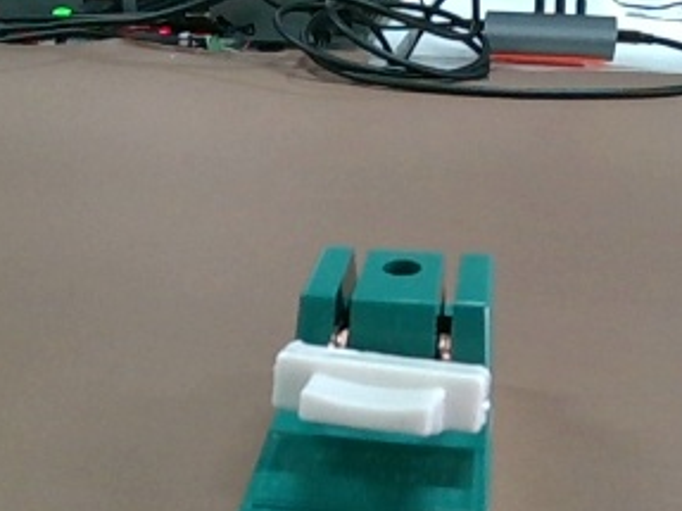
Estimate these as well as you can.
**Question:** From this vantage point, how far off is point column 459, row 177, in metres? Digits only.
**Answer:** 0.411

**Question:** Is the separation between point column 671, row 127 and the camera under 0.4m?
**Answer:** No.

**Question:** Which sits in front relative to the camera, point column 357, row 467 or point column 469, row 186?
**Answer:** point column 357, row 467

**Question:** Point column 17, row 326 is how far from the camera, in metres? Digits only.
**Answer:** 0.290

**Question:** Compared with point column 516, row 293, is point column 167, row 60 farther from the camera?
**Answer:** Yes.

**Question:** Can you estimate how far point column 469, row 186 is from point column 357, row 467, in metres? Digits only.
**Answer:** 0.249

